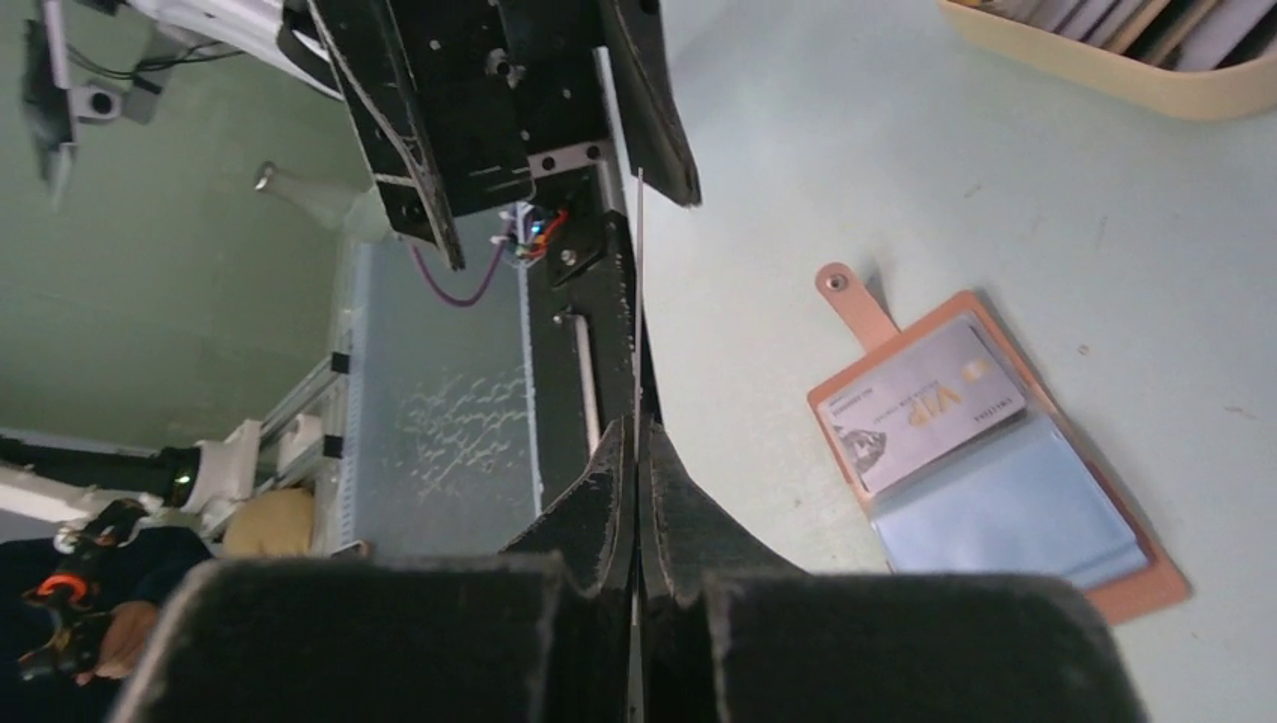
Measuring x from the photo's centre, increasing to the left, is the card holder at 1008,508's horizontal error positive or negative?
Negative

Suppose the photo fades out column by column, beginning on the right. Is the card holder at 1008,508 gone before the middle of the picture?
Yes

